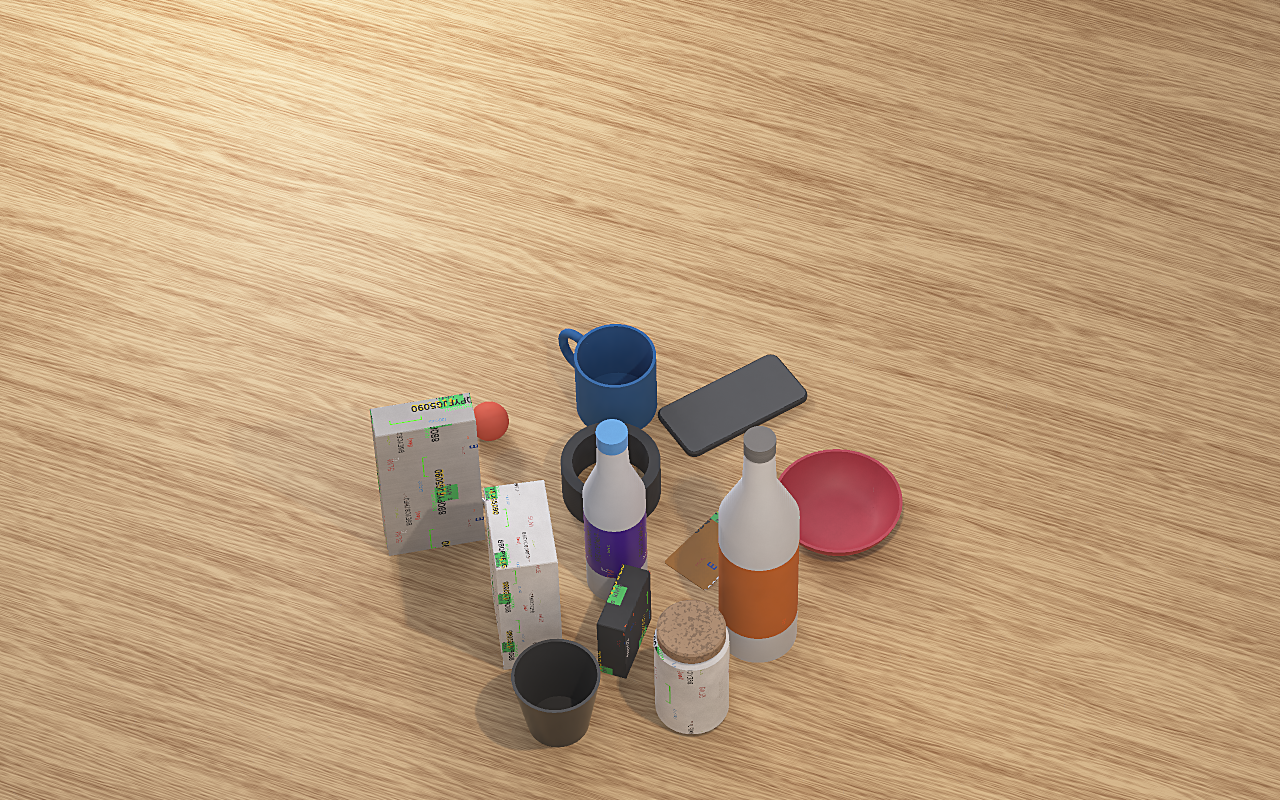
Judge whether the spot at (546, 416) lies more than 290 cm away from the camera.
Yes
Give the 3D distance separating the spot at (427, 538) and the phone at (732, 405). (Unit: cm) Reply in plain English.
Straight-line distance, the spot at (427, 538) to the phone at (732, 405): 35 cm.
depth of the spot at (712, 681)
(Unit: cm) Answer in a sentence.
The estimated depth of the spot at (712, 681) from the camera is 359 cm.
Tell me the distance between the camera and the spot at (442, 517). (Unit: cm) Answer in a sentence.
The distance from the camera to the spot at (442, 517) is 376 cm.
What's the camera depth reading for the box at (624, 621), in cm? Answer in a sentence.
The camera's distance to the box at (624, 621) comes out to 364 cm.
Please report the distance between the lens and the cup at (556, 690). (Unit: cm) Answer in a sentence.
The camera sees the cup at (556, 690) at a depth of 367 cm.
